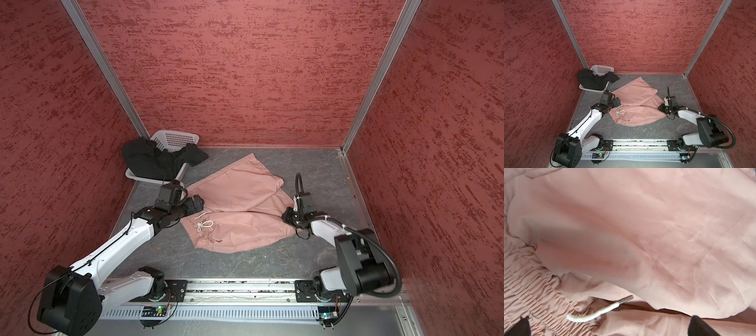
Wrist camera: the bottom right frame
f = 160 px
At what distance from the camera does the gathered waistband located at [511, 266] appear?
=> approx. 155 millimetres
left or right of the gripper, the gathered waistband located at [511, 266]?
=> left
